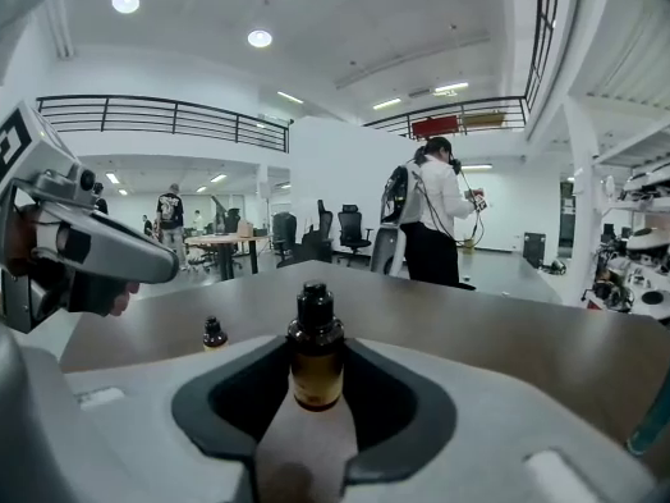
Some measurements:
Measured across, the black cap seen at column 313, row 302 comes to 1.7 centimetres.
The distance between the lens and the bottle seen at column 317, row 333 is 9.4 centimetres.
